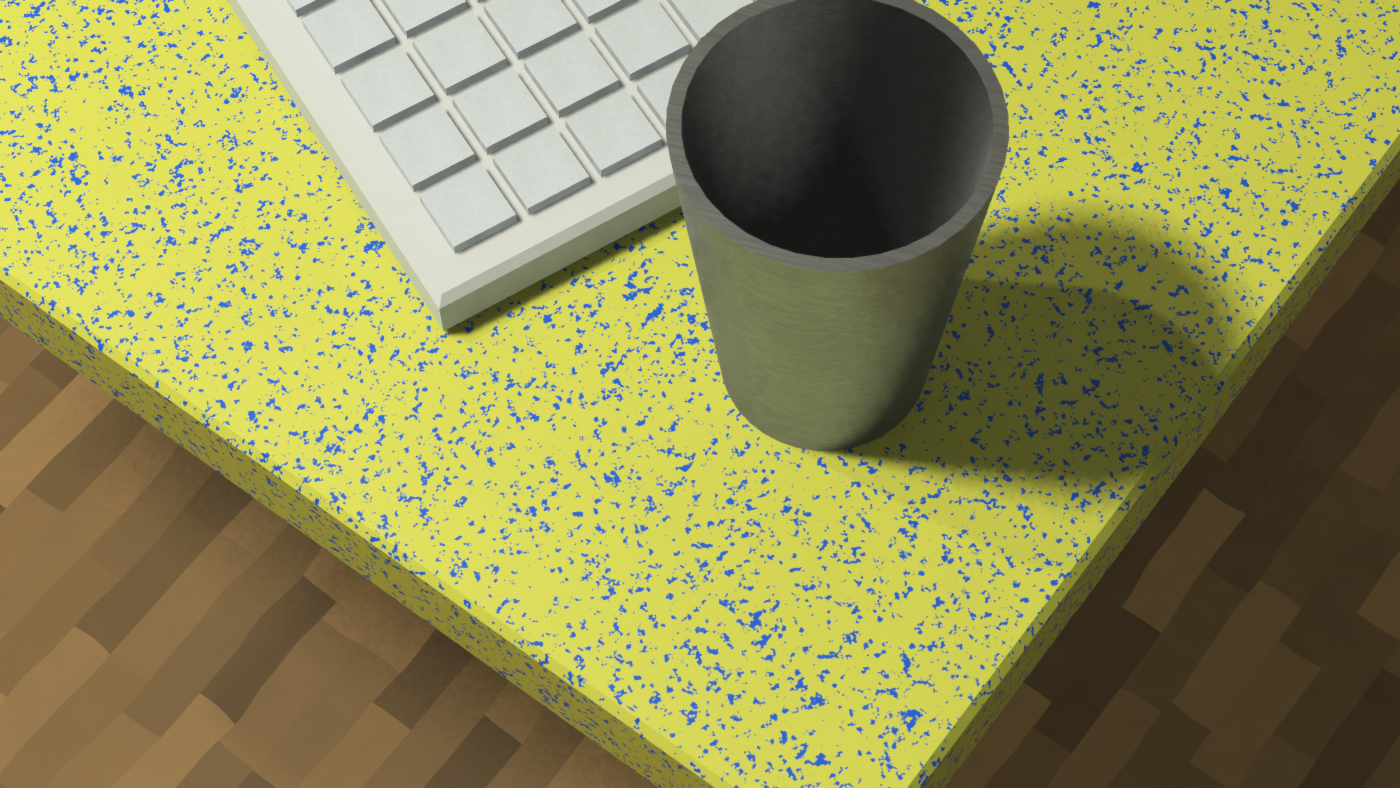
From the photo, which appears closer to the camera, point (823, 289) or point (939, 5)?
point (823, 289)

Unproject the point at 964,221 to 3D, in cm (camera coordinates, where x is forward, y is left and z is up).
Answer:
(51.9, -5.0, 3.3)

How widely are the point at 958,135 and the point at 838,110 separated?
0.03 m

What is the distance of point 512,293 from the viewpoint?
62.0cm

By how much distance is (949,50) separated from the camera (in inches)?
21.33

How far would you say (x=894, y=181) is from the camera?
1.921 feet

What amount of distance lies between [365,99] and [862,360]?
5.68 inches

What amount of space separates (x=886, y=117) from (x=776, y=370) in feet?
0.19

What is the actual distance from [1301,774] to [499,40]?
764 millimetres

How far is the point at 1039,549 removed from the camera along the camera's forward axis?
0.59 meters

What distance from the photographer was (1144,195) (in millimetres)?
633

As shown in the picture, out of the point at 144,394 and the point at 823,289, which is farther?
the point at 144,394

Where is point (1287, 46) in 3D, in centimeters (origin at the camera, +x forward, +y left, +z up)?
(65.2, -14.0, 8.3)

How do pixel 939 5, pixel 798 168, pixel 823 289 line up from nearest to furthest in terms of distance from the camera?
1. pixel 823 289
2. pixel 798 168
3. pixel 939 5

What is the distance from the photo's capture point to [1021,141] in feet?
2.10

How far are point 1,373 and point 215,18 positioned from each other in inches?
30.29

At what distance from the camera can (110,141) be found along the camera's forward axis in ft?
2.11

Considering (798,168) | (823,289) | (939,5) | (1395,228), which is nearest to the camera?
(823,289)

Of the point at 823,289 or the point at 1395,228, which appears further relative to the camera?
the point at 1395,228

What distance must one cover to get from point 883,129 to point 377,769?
772 millimetres

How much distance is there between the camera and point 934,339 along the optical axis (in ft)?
1.88

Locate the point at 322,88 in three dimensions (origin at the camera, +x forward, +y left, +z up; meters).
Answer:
(0.633, 0.087, 0.071)

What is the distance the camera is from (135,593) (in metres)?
1.33
